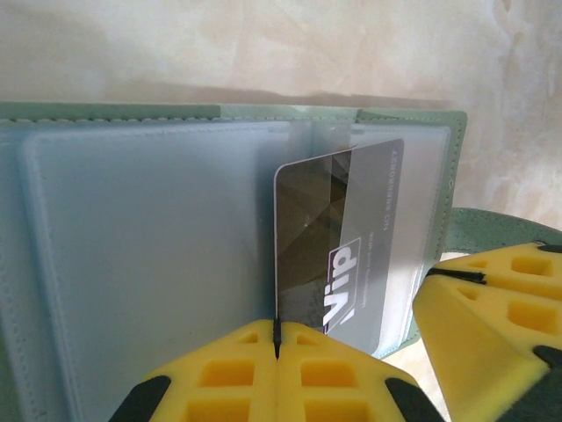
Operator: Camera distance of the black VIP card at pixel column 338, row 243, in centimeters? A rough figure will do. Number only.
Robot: 11
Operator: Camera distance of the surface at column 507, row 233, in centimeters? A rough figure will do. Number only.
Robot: 14
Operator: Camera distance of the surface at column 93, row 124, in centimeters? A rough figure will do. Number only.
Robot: 7
